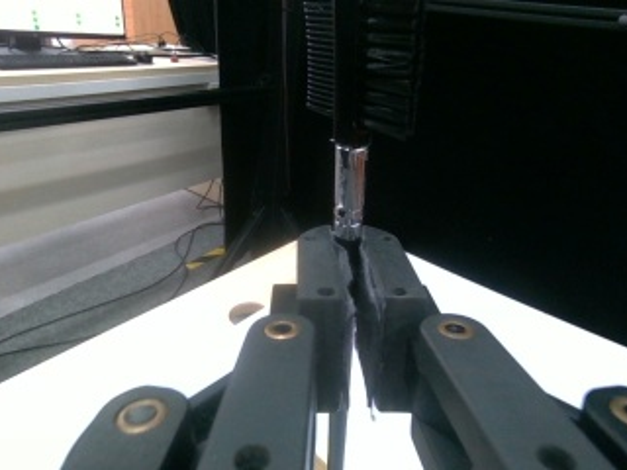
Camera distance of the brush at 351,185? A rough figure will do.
It's 9 cm away.
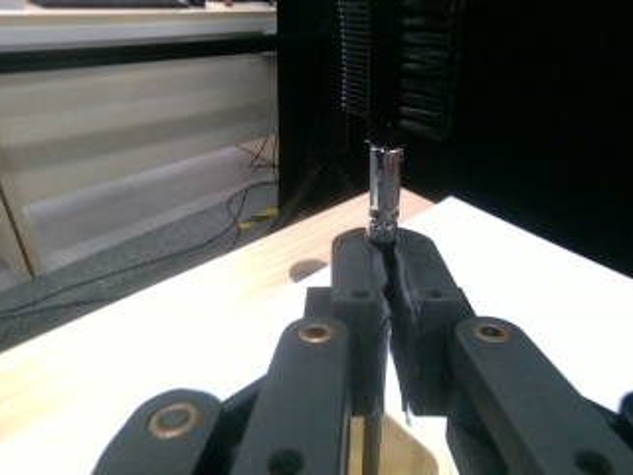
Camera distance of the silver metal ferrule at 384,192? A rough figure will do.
It's 9 cm away.
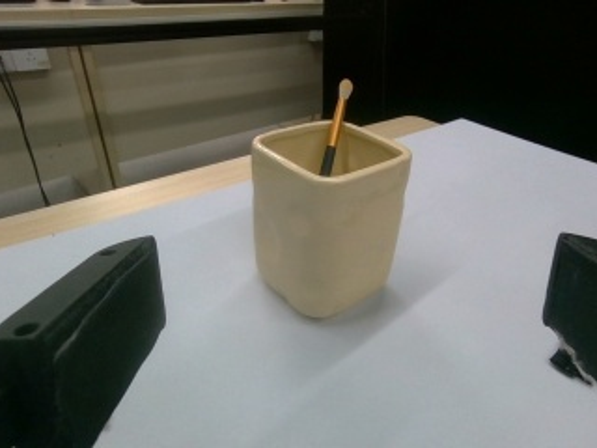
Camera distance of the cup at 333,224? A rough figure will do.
It's 23 cm away.
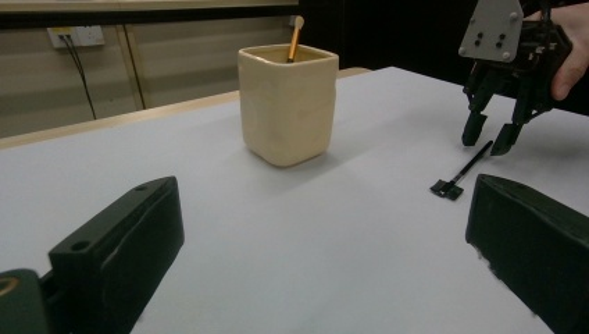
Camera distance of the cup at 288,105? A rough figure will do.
It's 27 cm away.
